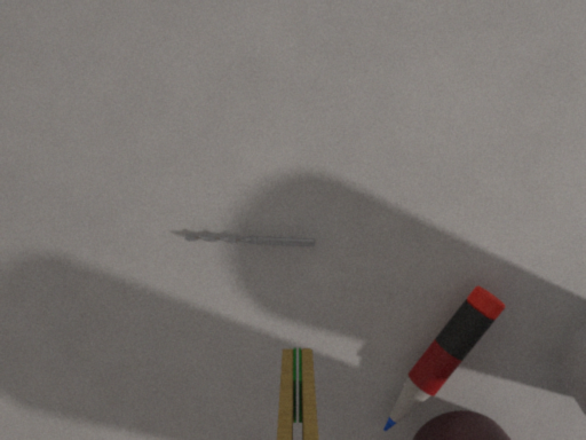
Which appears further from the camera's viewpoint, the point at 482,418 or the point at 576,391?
the point at 482,418

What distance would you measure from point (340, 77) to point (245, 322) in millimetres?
140

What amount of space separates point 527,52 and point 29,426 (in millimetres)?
343

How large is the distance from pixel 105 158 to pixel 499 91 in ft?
0.66

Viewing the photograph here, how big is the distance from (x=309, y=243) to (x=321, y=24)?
0.11 metres

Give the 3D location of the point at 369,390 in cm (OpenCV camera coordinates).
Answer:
(4.4, 9.7, 27.9)

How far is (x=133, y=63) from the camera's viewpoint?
0.798 ft

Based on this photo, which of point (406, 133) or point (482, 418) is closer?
point (406, 133)

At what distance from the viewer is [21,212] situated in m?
0.26

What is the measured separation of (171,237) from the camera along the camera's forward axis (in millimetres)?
262

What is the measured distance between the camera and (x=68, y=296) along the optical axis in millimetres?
271

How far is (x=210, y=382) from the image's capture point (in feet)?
0.92

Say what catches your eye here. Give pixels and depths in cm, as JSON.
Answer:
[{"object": "marker", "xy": [448, 351], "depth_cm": 25.5}]

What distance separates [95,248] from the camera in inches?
10.42

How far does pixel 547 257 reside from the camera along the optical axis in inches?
10.21

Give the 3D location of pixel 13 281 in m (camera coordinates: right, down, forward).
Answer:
(-0.155, 0.034, 0.270)

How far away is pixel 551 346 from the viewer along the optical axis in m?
0.27
